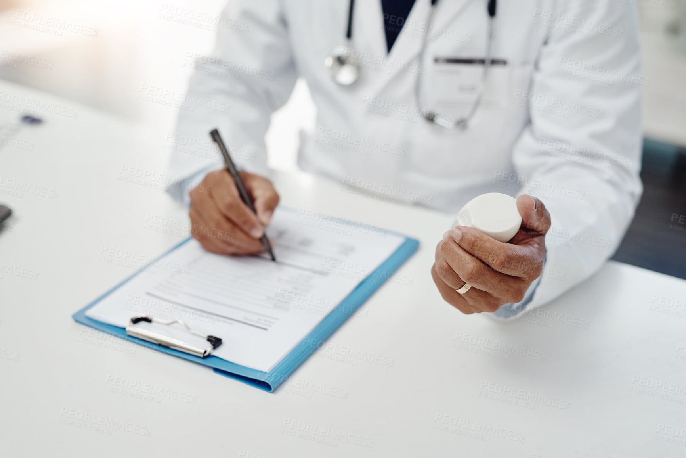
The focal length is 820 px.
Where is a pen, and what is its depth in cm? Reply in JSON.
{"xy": [240, 185], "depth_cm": 92.2}
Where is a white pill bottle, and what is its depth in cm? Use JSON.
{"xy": [491, 215], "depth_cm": 71.7}
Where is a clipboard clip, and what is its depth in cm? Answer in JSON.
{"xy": [169, 340], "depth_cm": 76.2}
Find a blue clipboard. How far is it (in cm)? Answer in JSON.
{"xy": [297, 352], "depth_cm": 76.4}
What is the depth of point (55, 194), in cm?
102.3
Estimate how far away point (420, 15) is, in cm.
105.3
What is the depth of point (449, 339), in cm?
80.5
